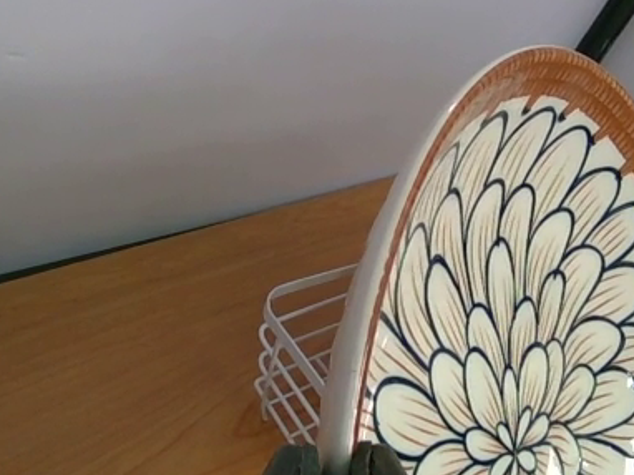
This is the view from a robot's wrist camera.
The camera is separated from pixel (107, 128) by 489 millimeters.
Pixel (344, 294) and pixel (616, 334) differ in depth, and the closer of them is pixel (616, 334).
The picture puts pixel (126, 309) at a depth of 531 millimeters.
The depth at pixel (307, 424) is 508 millimeters.
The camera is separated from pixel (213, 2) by 465 millimeters.
